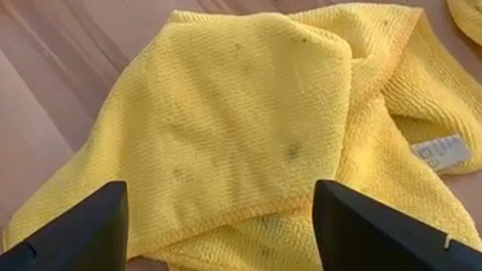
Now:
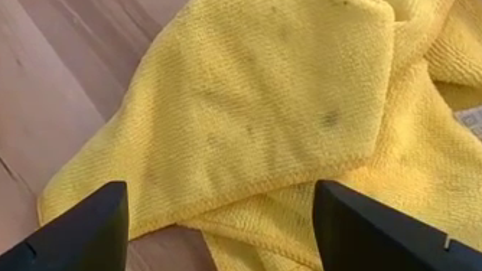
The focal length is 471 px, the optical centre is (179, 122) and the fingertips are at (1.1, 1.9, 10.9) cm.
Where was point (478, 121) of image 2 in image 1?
[433, 154]
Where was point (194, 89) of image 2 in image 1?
[160, 122]
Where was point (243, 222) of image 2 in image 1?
[208, 254]
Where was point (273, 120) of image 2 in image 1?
[237, 153]
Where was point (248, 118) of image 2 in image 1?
[213, 151]
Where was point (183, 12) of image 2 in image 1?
[150, 47]
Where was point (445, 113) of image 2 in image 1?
[402, 146]
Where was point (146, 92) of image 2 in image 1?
[113, 125]
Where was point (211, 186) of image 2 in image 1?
[177, 218]
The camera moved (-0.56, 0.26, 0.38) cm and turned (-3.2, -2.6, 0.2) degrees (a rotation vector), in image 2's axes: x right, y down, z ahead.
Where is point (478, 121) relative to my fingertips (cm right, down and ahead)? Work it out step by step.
Same point in image 1: (433, 154)
Lens distortion: small
Corrected for the turn = (433, 154) rotated by (3.2, 2.6, -0.2) degrees = (461, 127)
Shift in x = 461 − 478 = -17 px
Pixels from centre = 461 − 179 = 282 px
Depth = (focal length × move right − pixels from centre × move ahead) / shift = (471 × (-0.56) − 282 × 0.38) / (-17) = (-263.76 − 107.16) / (-17) = -370.92 / (-17) = 21.8 cm
Right of the camera ≈ 14.0 cm
Down from the camera ≈ 0.0 cm
Offset = (right, down, depth) − fingertips = (14.0, 0.0, 21.8) − (1.1, 1.9, 10.9) = (12.9, -1.9, 10.9) cm
Between the fingers? no
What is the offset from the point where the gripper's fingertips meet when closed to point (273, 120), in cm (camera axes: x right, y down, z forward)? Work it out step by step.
Same point in image 1: (237, 153)
Lens distortion: small
Corrected for the turn = (237, 153) rotated by (3.2, 2.6, -0.2) degrees = (259, 127)
Shift in x = 259 − 273 = -14 px
Pixels from centre = 259 − 179 = 80 px
Depth = (focal length × move right − pixels from centre × move ahead) / shift = (471 × (-0.56) − 80 × 0.38) / (-14) = (-263.76 − 30.4) / (-14) = -294.16 / (-14) = 21.0 cm
Right of the camera = (x − centre x) × depth / focal length = (273 − 179) × 21.0 / 471 = 4.2 cm
Down from the camera = (y − centre y) × depth / focal length = (120 − 122) × 21.0 / 471 = -0.1 cm
Offset = (right, down, depth) − fingertips = (4.2, -0.1, 21.0) − (1.1, 1.9, 10.9) = (3.1, -2.0, 10.1) cm
Between the fingers? no
